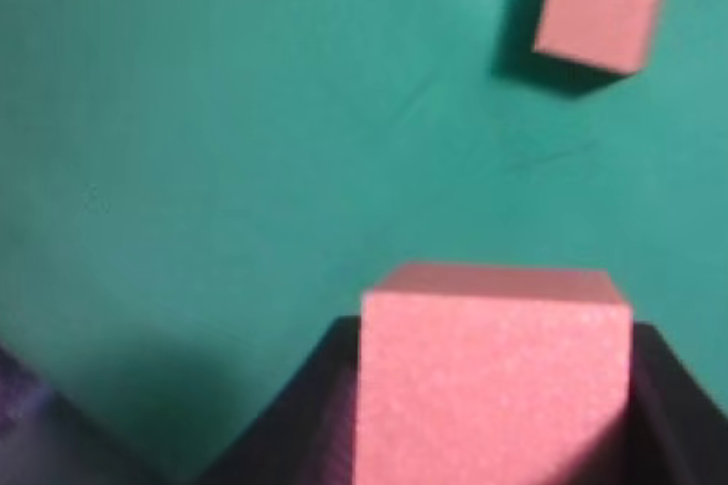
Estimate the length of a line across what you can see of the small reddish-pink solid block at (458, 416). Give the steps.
True size ~ 2.9 cm
Endpoints: (359, 412), (621, 425)
Size in the image = sqrt((621 - 359)**2 + (425 - 412)**2) = 262 px
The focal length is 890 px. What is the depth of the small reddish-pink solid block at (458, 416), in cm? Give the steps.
Depth = focal length * true size / size in the image = 890 * 2.9 / 262 = 9.9 cm
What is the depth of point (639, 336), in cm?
11.3
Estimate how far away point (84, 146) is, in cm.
35.3
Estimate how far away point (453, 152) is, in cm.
30.9
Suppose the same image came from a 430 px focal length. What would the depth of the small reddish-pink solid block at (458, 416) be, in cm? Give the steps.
Depth = focal length * true size / size in the image = 430 * 2.9 / 262 = 4.8 cm
